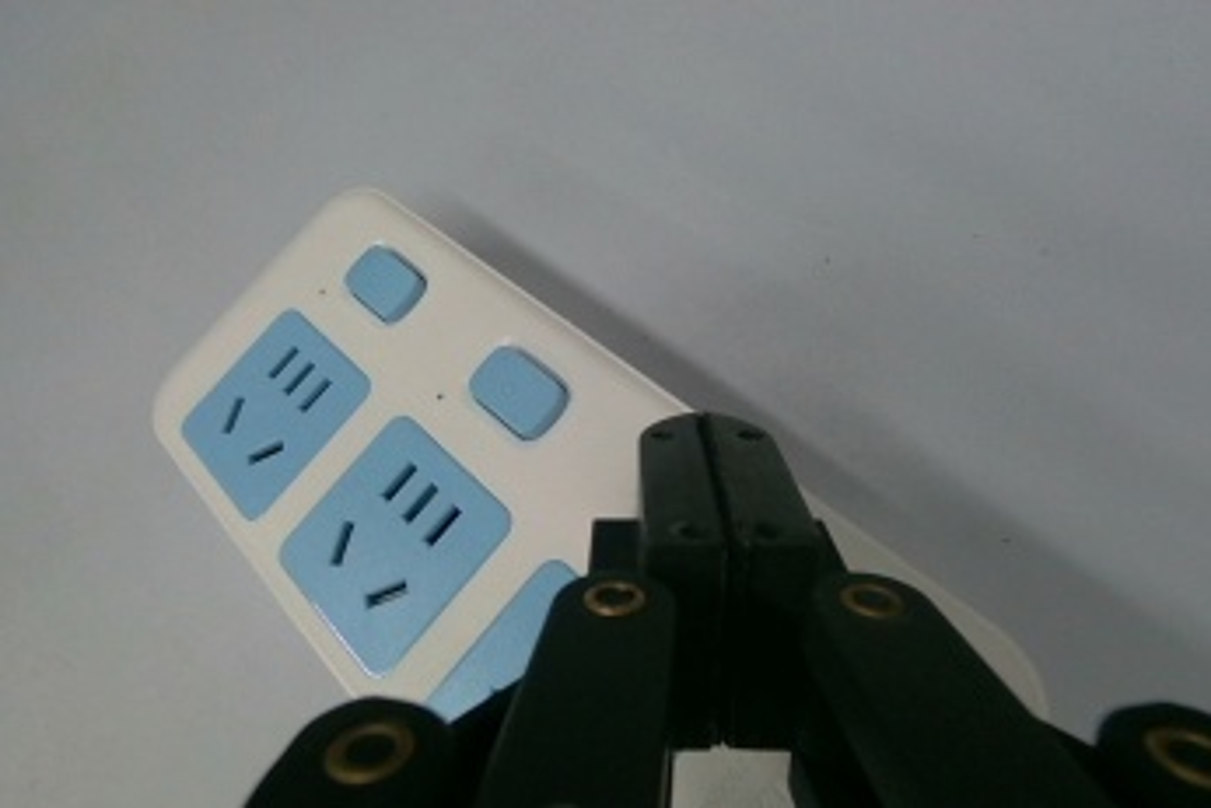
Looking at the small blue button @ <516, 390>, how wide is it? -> Approximately 1.1 cm.
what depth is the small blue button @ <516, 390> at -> Approximately 12.8 cm.
